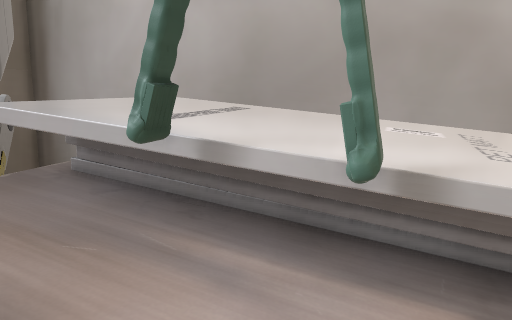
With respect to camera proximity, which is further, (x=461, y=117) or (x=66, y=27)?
(x=66, y=27)

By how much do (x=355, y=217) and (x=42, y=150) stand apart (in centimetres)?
143.7

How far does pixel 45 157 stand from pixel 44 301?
4.547 ft

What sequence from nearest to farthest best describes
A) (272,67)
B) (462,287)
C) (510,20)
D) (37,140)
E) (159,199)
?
(462,287) < (159,199) < (510,20) < (272,67) < (37,140)

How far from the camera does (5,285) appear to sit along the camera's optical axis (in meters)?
0.211

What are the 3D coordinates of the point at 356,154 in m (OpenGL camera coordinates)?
(0.048, 0.003, -0.162)

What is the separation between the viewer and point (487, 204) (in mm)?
191

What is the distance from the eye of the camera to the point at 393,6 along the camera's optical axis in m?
0.773

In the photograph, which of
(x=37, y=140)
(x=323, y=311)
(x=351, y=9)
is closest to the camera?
(x=351, y=9)

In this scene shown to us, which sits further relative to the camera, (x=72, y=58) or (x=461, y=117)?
(x=72, y=58)

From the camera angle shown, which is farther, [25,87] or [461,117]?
[25,87]

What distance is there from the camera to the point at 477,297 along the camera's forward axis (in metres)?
0.236

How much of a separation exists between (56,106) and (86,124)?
0.352ft

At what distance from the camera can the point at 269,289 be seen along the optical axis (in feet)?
0.744

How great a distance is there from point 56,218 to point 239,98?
0.718 meters

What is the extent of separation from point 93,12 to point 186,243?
113.0 centimetres

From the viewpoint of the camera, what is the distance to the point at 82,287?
0.703 ft

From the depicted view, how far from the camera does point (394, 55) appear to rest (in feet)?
2.595

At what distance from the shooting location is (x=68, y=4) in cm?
116.7

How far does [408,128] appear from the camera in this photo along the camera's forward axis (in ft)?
1.384

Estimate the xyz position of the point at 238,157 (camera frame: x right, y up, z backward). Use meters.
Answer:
(-0.013, 0.002, -0.247)

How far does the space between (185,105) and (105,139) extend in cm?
21.3

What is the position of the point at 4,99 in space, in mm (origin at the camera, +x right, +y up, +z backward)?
(-604, 145, -809)
